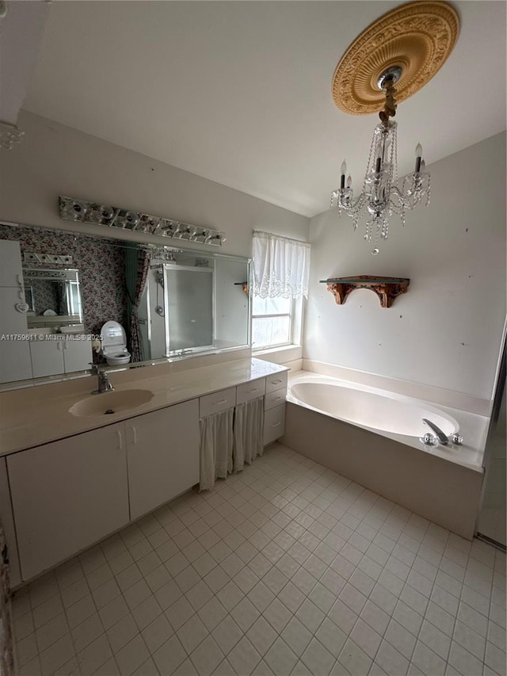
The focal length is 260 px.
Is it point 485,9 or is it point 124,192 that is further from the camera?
point 124,192

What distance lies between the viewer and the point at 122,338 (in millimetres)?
1822

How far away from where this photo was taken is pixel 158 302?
2.00m

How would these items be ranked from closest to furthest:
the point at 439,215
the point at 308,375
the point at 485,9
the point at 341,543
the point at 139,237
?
the point at 485,9 → the point at 341,543 → the point at 139,237 → the point at 439,215 → the point at 308,375

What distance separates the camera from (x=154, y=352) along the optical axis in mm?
2004

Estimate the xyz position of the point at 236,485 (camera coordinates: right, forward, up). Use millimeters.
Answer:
(-130, 1968, -1123)

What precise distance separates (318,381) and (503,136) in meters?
2.50

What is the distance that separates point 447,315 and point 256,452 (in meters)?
2.05

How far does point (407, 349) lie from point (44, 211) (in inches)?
117

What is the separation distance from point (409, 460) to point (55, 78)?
2891mm

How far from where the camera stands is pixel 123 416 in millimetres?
1378

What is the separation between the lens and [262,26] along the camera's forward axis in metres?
1.06

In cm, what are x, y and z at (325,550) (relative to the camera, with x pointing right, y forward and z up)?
(41, 148, -122)

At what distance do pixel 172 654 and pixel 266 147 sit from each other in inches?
109

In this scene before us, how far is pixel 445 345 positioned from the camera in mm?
2275

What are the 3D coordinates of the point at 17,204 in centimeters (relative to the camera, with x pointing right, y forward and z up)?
(-126, 138, 71)

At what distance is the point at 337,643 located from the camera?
108cm

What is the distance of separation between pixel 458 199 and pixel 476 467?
2035 millimetres

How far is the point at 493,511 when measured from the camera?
1.53 metres

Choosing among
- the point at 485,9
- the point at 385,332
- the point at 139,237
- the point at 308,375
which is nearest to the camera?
the point at 485,9

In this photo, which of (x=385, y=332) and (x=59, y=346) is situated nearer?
(x=59, y=346)

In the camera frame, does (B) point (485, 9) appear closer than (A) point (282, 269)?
Yes

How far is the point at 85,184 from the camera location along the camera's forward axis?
1589 millimetres
